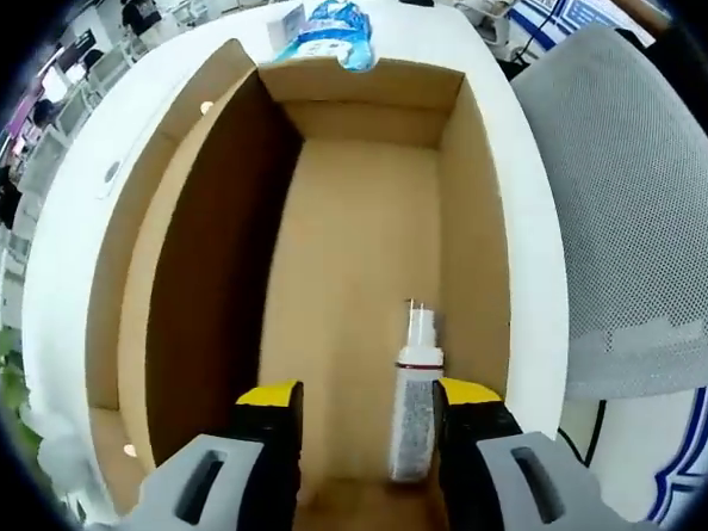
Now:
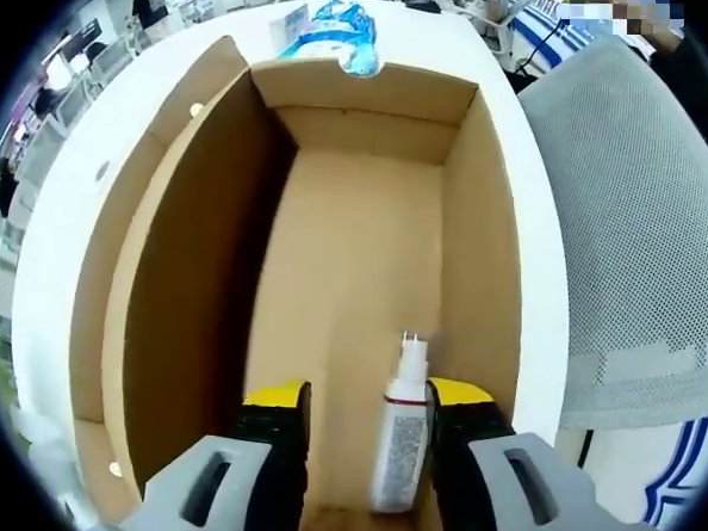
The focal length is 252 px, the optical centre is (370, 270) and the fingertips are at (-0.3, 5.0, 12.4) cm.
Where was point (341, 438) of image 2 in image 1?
[352, 411]
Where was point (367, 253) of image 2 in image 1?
[371, 235]
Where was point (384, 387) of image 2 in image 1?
[395, 355]
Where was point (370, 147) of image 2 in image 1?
[369, 136]
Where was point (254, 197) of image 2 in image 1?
[265, 186]
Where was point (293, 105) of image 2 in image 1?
[298, 100]
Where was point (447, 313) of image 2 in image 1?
[446, 291]
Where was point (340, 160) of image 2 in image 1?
[343, 149]
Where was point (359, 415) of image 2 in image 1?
[370, 388]
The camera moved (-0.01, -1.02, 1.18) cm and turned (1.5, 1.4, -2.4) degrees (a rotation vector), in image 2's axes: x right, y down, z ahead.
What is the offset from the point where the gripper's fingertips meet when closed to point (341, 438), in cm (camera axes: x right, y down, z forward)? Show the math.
Same point in image 1: (352, 411)
Lens distortion: too large to triangulate
Depth by eye ≈ 13.8 cm
Right of the camera ≈ -1.9 cm
Down from the camera ≈ 11.0 cm
From the fingertips = (right, down, depth) − fingertips = (-1.9, 11.0, 13.8) − (-0.3, 5.0, 12.4) = (-1.6, 6.0, 1.4) cm
Between the fingers? no
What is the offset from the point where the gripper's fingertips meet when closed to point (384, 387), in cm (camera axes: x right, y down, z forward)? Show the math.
Same point in image 1: (395, 355)
Lens distortion: too large to triangulate
Depth by eye ≈ 15.0 cm
Right of the camera ≈ 0.9 cm
Down from the camera ≈ 7.5 cm
From the fingertips = (right, down, depth) − fingertips = (0.9, 7.5, 15.0) − (-0.3, 5.0, 12.4) = (1.2, 2.5, 2.6) cm
Between the fingers? no
